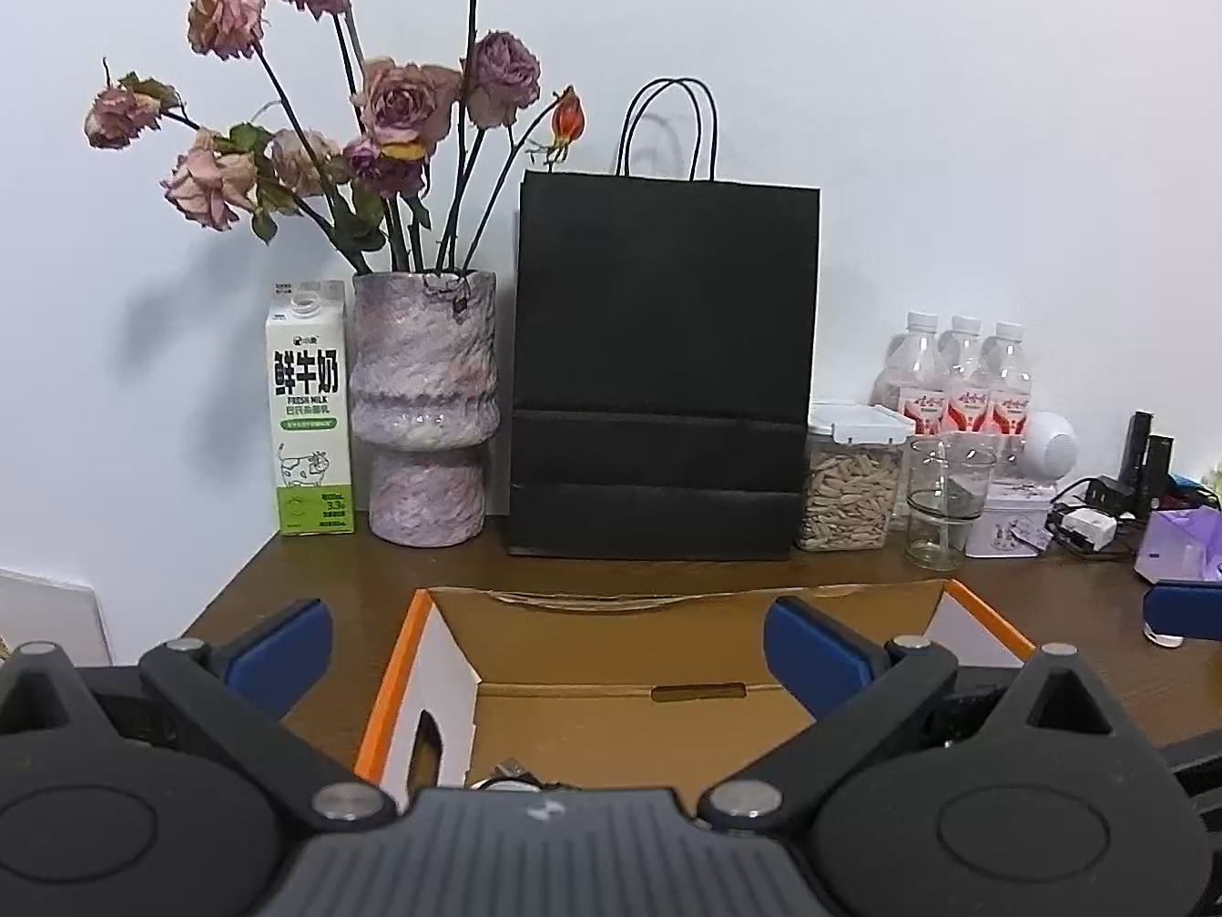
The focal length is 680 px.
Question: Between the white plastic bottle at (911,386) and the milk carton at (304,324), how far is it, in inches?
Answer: 23.2 inches

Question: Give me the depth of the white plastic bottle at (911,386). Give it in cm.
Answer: 62.3 centimeters

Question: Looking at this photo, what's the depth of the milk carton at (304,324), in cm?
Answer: 57.1 centimeters

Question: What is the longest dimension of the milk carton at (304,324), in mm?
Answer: 232 millimeters

